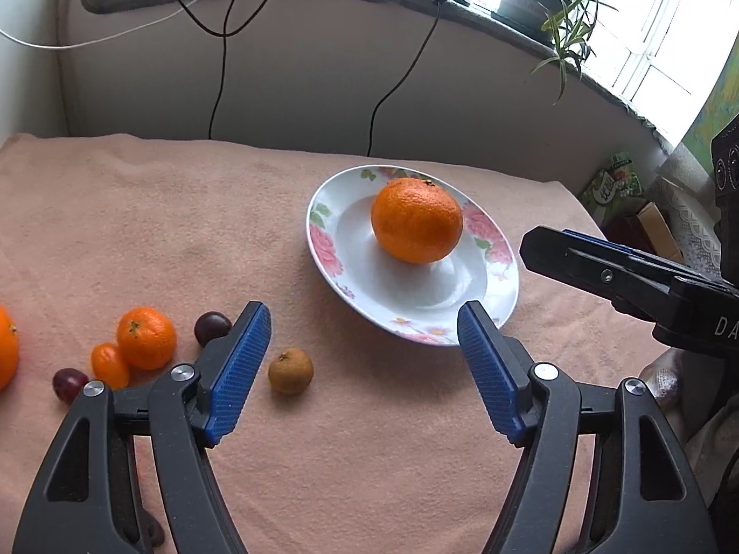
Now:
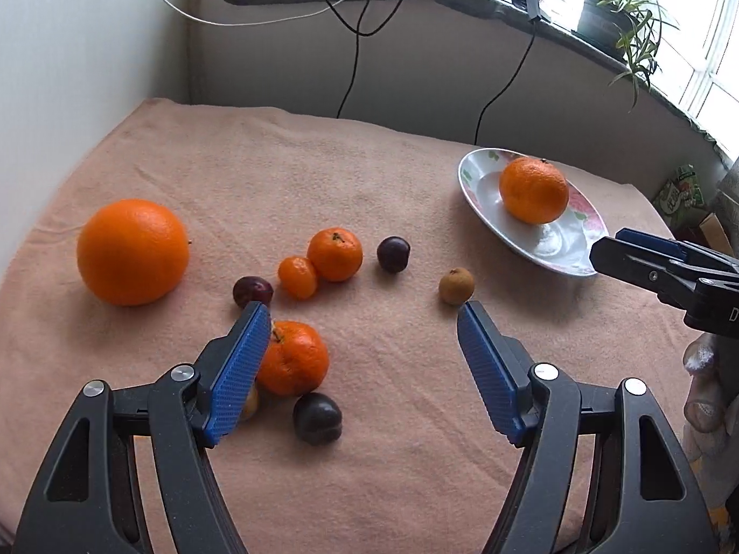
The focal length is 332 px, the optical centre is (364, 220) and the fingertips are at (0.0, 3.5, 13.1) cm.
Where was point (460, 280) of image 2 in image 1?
[288, 370]
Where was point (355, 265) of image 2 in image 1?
[165, 353]
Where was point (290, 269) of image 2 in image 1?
[97, 361]
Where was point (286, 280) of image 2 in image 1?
[97, 371]
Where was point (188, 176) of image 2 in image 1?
[28, 237]
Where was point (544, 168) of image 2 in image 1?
[427, 194]
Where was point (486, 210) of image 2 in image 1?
[346, 255]
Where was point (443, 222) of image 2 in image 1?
[289, 275]
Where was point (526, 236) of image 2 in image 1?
[406, 281]
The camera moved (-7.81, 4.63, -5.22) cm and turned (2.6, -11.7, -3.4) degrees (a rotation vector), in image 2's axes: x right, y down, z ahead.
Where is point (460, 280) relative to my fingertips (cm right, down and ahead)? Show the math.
In image 1: (288, 370)
Lens distortion: too large to triangulate
Estimated depth ≈ 21.8 cm
Right of the camera ≈ 6.6 cm
Down from the camera ≈ 4.1 cm
Offset = (right, down, depth) - fingertips = (6.6, 4.1, 21.8) - (0.0, 3.5, 13.1) = (6.6, 0.6, 8.7) cm
Between the fingers? no
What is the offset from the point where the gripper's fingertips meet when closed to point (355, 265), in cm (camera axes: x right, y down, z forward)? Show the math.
In image 1: (165, 353)
Lens distortion: too large to triangulate
Estimated depth ≈ 21.8 cm
Right of the camera = (x - centre x) · depth / focal length = (355 - 364) · 21.8 / 332 = -0.6 cm
Down from the camera = (y - centre y) · depth / focal length = (265 - 220) · 21.8 / 332 = 3.0 cm
Offset = (right, down, depth) - fingertips = (-0.6, 3.0, 21.8) - (0.0, 3.5, 13.1) = (-0.6, -0.5, 8.7) cm
Between the fingers? no
